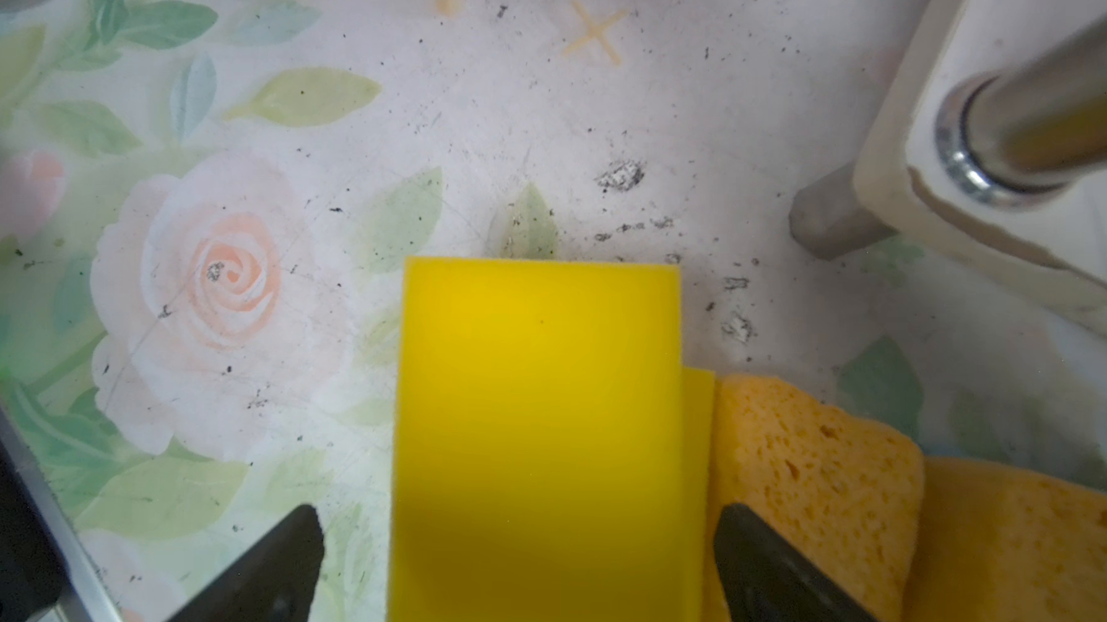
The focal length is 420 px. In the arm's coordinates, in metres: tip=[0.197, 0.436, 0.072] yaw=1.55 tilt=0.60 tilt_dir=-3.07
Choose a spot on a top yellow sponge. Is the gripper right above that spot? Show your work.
Top yellow sponge: at (540, 520)
Where the gripper would land: (516, 521)
Gap right in the picture ~ 0.005 m
Gap up in the picture ~ 0.000 m
Picture right, in the arm's axes = (cos(yaw), sin(yaw)) = (cos(1.55), sin(1.55)) = (0.021, 1.000)
Picture up, in the arm's axes = (-sin(yaw), cos(yaw)) = (-1.000, 0.021)
Move = gap right * picture right + gap up * picture up = 0.005 * (0.021, 1.000) + 0.000 * (-1.000, 0.021) = (0.000, 0.005) m
Target = tip + move = (0.197, 0.436) + (0.000, 0.005) = (0.197, 0.441) m
Length of the move = sqrt(0.000**2 + 0.005**2) = 0.005 m
Lined up (within 0.02 m)? 0.005 < 0.02, so yes
